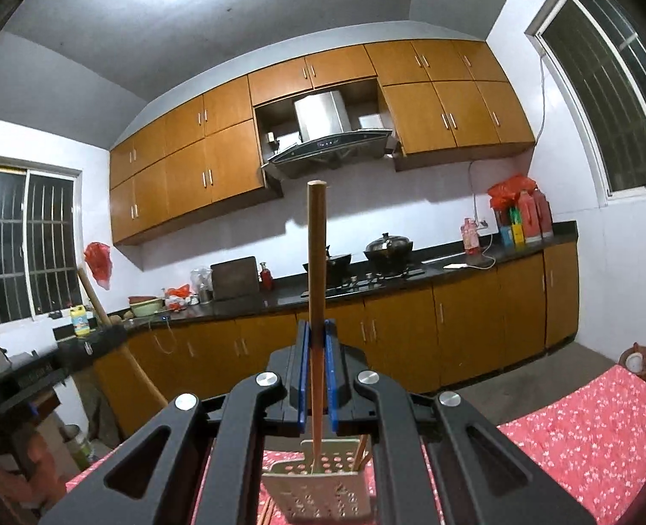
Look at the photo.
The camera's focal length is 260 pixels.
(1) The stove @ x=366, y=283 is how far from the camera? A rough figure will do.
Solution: 1.5 m.
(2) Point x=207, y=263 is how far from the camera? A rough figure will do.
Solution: 2.1 m.
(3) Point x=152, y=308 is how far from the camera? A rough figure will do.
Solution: 1.9 m.
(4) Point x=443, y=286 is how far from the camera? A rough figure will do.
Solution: 1.3 m.
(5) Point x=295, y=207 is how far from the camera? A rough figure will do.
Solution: 2.0 m.
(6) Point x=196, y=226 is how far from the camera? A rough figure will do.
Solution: 2.1 m.
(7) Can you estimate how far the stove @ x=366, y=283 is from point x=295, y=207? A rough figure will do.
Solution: 0.9 m.
